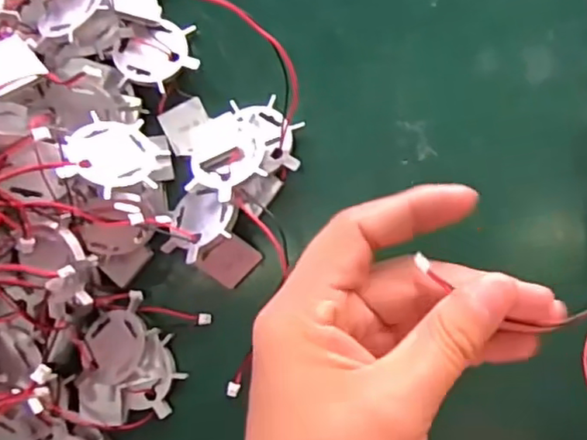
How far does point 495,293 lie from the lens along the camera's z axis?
181 millimetres

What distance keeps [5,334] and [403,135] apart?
18.5 centimetres

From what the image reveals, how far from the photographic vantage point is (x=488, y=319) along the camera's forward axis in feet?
0.592

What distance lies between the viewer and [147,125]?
27.4 cm

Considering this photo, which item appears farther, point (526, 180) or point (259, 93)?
point (259, 93)

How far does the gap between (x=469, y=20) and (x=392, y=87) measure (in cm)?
4.4

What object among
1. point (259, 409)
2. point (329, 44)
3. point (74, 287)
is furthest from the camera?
point (329, 44)

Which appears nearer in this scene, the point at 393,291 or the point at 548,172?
the point at 393,291

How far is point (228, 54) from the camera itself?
0.280 metres

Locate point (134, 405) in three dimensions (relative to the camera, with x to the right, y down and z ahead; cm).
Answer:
(-7.0, 8.3, 28.2)

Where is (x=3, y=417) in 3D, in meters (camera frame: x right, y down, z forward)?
(-0.120, 0.082, 0.268)

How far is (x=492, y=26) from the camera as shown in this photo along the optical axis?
10.10 inches

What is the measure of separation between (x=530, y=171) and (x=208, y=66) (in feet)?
0.497

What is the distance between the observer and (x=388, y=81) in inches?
10.45

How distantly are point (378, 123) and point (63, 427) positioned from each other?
193 mm

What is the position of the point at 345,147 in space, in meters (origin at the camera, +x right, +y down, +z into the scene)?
(0.023, -0.032, 0.267)

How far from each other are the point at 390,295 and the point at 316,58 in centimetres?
12.3

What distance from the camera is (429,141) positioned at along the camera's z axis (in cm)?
26.1

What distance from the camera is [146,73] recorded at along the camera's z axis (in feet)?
0.910

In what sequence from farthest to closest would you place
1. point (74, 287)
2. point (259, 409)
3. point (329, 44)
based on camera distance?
point (329, 44) → point (74, 287) → point (259, 409)

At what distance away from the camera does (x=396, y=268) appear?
20.4 centimetres

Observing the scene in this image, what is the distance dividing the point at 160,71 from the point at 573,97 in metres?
0.180

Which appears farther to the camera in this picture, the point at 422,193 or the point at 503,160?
the point at 503,160
